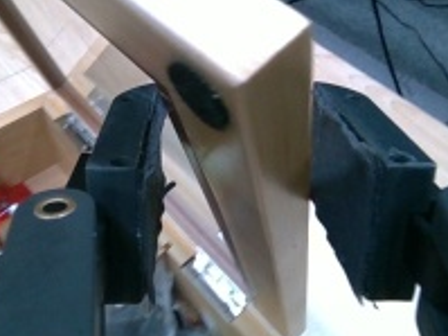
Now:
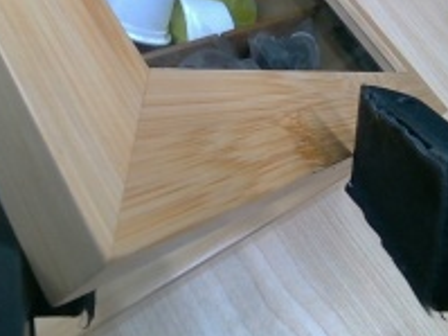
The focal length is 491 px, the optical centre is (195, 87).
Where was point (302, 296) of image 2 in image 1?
out of view
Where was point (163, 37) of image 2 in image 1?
hidden
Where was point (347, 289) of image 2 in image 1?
out of view
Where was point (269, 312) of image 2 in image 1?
out of view
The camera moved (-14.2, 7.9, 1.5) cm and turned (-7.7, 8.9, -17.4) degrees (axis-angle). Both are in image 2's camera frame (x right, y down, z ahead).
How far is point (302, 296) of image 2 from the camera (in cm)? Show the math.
Match in image 1: out of view, so can't triangulate
Estimated depth ≈ 24.4 cm
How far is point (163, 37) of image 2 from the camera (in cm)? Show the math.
Match in image 1: hidden, so can't triangulate
Estimated depth ≈ 23.5 cm
